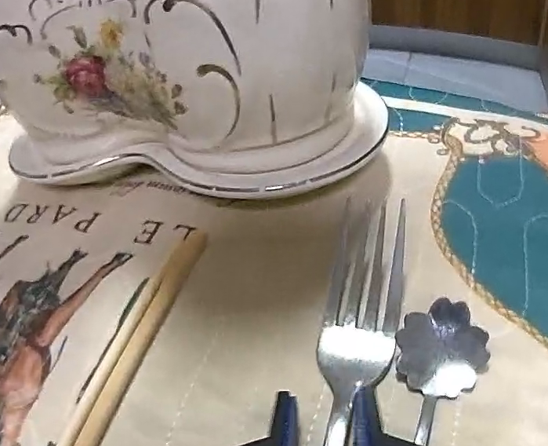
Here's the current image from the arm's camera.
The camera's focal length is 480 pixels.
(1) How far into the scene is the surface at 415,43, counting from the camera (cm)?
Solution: 151.4 centimeters
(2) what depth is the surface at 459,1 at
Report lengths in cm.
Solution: 136.0 centimeters
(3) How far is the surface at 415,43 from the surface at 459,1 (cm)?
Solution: 21.8 centimeters
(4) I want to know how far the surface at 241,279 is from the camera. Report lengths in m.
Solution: 0.165 meters
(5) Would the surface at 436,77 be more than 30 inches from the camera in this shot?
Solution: Yes
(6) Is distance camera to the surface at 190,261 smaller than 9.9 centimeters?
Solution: No
